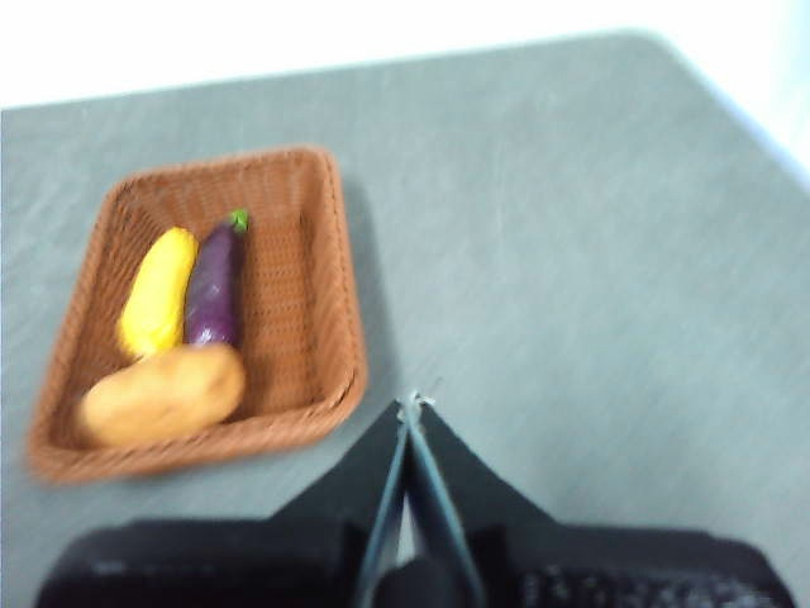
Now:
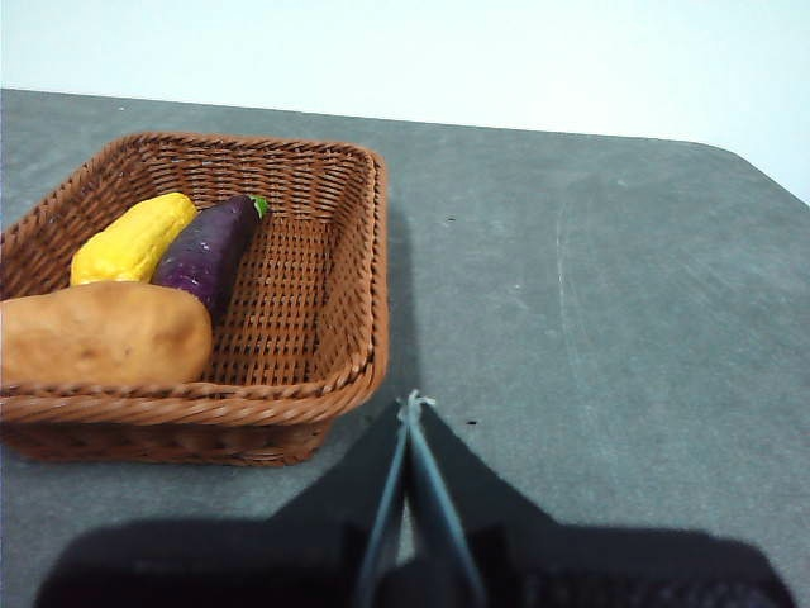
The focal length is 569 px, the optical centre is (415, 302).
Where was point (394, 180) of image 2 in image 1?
[348, 146]
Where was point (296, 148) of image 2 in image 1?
[259, 160]
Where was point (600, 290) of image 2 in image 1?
[532, 233]
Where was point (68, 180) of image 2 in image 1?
[91, 248]
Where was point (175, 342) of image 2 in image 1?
[221, 385]
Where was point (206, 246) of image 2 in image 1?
[217, 288]
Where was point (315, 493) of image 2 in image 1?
on the gripper
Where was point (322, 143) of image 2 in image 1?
[280, 152]
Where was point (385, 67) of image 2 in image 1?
[316, 17]
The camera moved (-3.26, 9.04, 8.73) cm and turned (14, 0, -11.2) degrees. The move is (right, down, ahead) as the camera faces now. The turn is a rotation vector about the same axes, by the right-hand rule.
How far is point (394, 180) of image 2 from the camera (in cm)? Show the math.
In image 1: (348, 146)
Lens distortion: small
Corrected for the turn = (348, 146) rotated by (-14, 0, 11.2) degrees = (368, 278)
Parallax in y = 278 − 180 = 98 px
Pixels from centre = 278 − 302 = -24 px
Depth = (focal length × move down − pixels from centre × move ahead) ÷ parallax = (569 × 9.04 − (-24) × 8.73) ÷ 98 = (5143.76 − (-209.52)) ÷ 98 = 5353.28 ÷ 98 = 54.6 cm
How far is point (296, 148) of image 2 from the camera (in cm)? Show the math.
In image 1: (259, 160)
Lens distortion: small
Corrected for the turn = (259, 160) rotated by (-14, 0, 11.2) degrees = (281, 275)
Parallax in y = 275 − 148 = 127 px
Pixels from centre = 275 − 302 = -27 px
Depth = (focal length × move down − pixels from centre × move ahead) ÷ parallax = (569 × 9.04 − (-27) × 8.73) ÷ 127 = (5143.76 − (-235.71)) ÷ 127 = 5379.47 ÷ 127 = 42.4 cm
